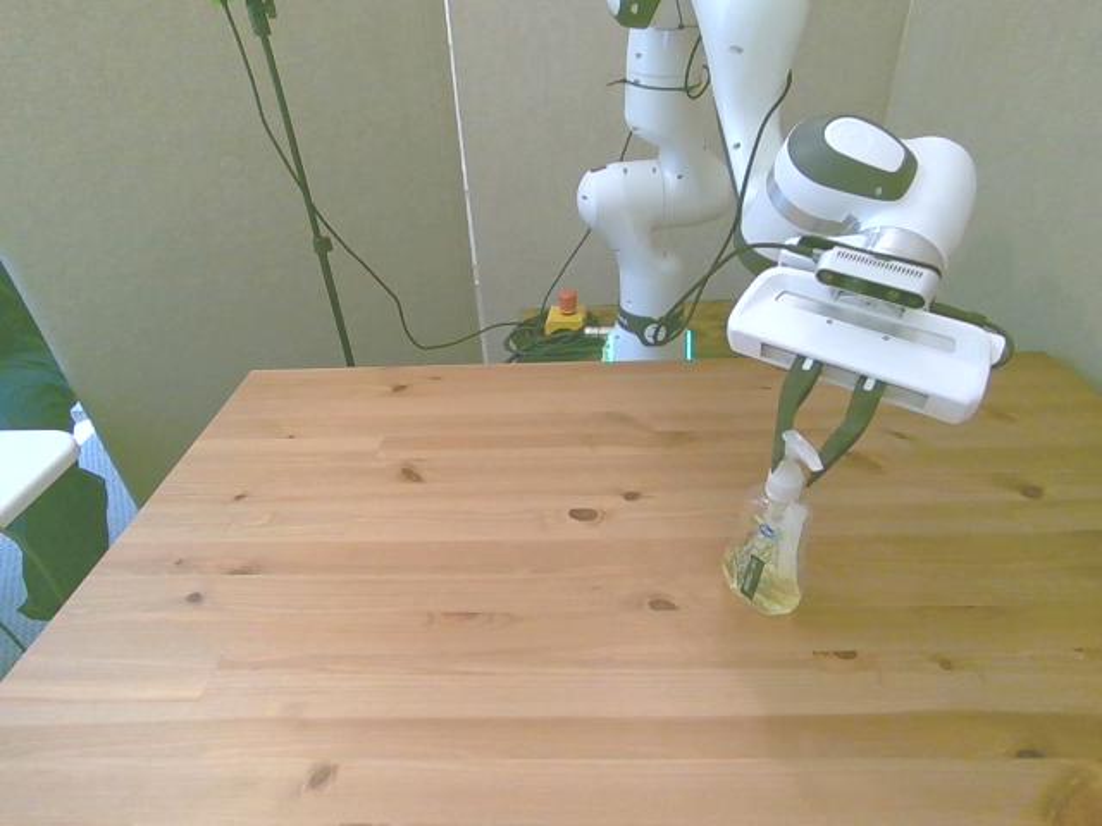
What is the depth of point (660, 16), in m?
0.81
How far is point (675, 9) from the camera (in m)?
0.81
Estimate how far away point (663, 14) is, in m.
0.81
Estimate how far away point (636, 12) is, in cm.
80.7
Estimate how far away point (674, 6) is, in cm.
80.2
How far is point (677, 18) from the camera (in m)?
0.82
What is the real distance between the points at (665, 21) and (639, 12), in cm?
4.2
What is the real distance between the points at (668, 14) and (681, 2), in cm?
2.0
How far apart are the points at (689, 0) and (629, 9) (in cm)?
7.1
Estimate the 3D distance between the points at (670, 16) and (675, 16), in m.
0.006
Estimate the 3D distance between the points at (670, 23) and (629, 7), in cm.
6.4
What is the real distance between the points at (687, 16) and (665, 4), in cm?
3.7
